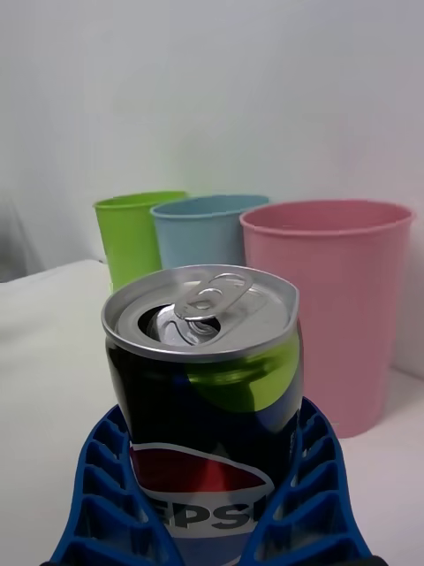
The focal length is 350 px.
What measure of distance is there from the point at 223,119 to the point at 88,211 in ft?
1.983

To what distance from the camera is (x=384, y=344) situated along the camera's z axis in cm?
33.3

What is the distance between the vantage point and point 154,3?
55.9cm

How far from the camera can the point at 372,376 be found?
33.8 centimetres

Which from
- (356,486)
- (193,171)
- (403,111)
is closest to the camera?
(356,486)

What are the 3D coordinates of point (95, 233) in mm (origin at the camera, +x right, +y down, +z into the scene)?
(-330, -152, 1018)

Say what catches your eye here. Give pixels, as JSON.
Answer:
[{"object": "can", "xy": [208, 390]}]

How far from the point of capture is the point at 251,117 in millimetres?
491

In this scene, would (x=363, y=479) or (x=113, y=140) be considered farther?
(x=113, y=140)

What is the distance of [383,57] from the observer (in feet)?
1.155

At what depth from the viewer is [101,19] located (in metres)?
0.673

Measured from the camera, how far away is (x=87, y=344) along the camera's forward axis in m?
0.590

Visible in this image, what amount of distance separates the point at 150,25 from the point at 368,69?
0.401 m

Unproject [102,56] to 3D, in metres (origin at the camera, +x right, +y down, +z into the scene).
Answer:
(-0.219, -0.474, 0.708)

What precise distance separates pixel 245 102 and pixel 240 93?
1.5 centimetres

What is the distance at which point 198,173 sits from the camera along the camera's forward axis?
0.608m

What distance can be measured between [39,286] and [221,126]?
632 mm

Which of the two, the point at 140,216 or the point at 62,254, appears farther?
the point at 62,254
